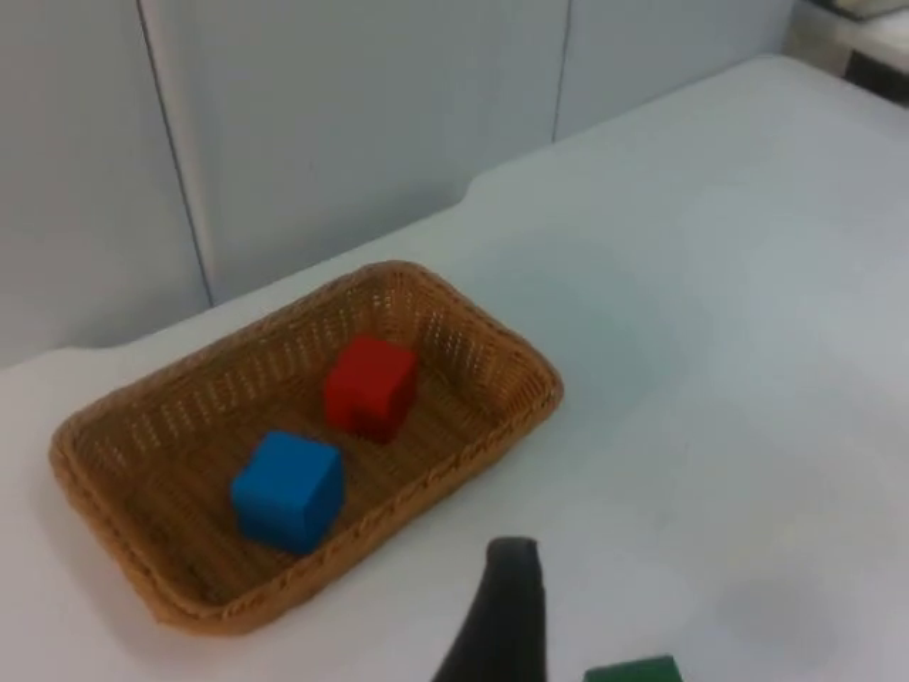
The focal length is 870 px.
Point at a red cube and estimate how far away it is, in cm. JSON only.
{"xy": [371, 387], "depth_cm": 57.6}
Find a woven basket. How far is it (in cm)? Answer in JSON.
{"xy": [147, 461], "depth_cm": 57.8}
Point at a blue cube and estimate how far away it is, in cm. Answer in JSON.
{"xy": [289, 490], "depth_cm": 51.0}
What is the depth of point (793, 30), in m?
1.10
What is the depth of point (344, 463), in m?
0.59
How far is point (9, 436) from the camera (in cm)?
61.5
